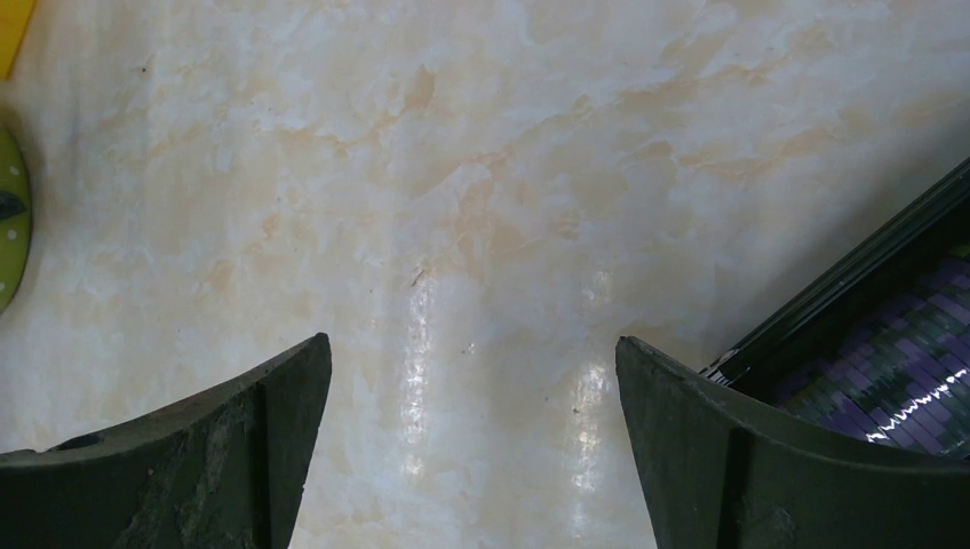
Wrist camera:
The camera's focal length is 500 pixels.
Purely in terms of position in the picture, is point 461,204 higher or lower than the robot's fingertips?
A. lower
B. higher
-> B. higher
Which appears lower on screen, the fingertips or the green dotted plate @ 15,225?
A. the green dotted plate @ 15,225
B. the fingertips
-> B. the fingertips
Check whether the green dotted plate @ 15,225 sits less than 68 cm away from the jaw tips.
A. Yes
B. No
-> A. Yes
